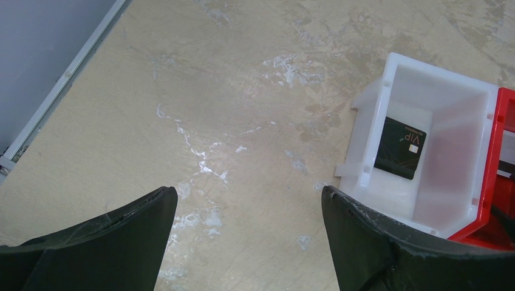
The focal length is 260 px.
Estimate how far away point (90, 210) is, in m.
0.298
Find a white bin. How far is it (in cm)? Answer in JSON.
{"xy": [437, 91], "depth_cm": 29.0}
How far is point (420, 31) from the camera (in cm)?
35.5
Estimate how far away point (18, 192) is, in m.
0.296
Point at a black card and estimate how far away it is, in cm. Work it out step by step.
Position in the image: (399, 148)
Edges: (392, 173), (406, 125)
Size in pixels = √((406 - 392)² + (173 - 125)²) = 50 px
Actual size ≈ 6.4 cm
Depth = focal length · actual size / size in pixels = 260 · 6.4 / 50 = 33.3 cm
